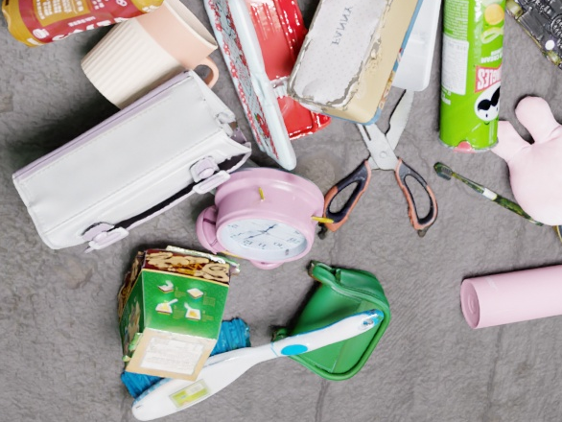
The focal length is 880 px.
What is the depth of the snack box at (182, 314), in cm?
96.6
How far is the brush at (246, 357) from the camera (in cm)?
102.7
